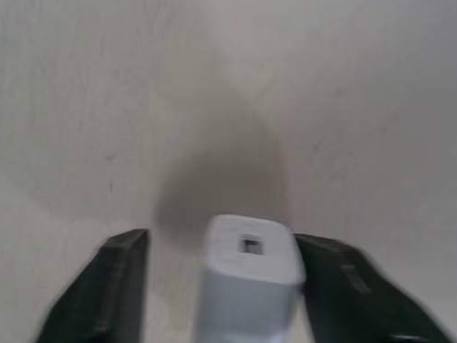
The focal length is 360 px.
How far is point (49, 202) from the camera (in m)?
0.12
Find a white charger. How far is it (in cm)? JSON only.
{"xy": [247, 300], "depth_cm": 8.3}
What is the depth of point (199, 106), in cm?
10.3
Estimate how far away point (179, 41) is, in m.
0.10
